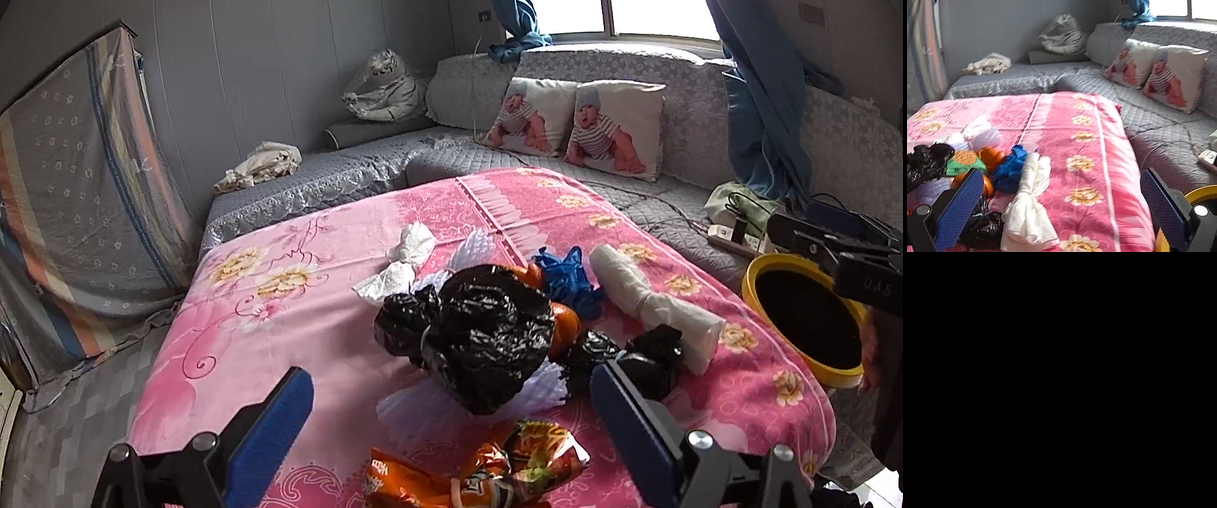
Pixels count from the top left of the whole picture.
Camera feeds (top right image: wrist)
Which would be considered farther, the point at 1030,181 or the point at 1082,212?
the point at 1030,181

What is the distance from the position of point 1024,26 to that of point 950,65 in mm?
1091

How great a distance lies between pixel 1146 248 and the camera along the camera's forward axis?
0.20 m

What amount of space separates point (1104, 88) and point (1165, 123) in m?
0.55

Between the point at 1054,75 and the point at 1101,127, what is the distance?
4.105ft

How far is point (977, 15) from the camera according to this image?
76.75 inches

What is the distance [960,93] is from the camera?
141.2 centimetres

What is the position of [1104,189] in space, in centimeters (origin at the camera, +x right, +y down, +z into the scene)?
(6.4, 9.9, 28.4)

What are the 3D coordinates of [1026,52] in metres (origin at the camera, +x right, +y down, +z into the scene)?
(-0.452, -0.942, 2.335)

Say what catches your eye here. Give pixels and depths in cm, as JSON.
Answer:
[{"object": "white paper", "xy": [1027, 211], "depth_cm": 20.5}]

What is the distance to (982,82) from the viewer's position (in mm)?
1487

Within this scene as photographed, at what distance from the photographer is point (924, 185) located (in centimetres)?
22.7

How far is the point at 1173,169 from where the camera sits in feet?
1.68

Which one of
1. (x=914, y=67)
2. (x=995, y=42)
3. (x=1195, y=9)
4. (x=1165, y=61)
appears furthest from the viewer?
(x=995, y=42)

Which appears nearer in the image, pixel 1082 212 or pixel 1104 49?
pixel 1082 212

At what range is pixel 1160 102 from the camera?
3.275 ft

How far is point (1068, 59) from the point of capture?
220.6 cm

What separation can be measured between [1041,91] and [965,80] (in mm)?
735
